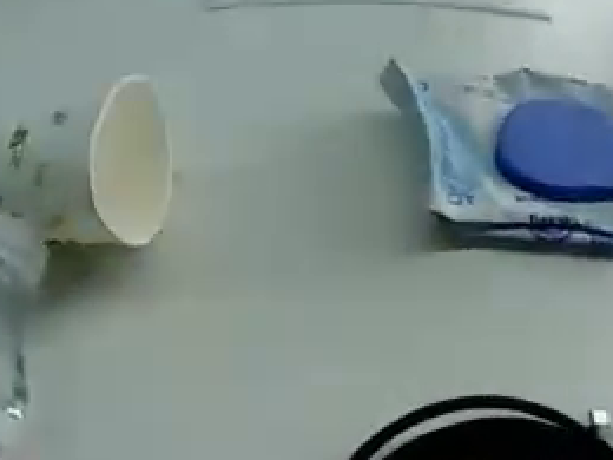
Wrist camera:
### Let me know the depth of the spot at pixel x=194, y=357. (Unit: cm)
About 18 centimeters from the camera.

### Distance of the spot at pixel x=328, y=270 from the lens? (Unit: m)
Its depth is about 0.20 meters.

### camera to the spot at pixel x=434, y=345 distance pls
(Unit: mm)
I'd say 177 millimeters.

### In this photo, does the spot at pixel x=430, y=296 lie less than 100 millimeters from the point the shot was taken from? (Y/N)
N

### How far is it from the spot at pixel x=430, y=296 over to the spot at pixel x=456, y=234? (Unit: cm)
My estimate is 4 centimeters.

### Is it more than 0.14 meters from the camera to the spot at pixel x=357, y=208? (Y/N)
Y

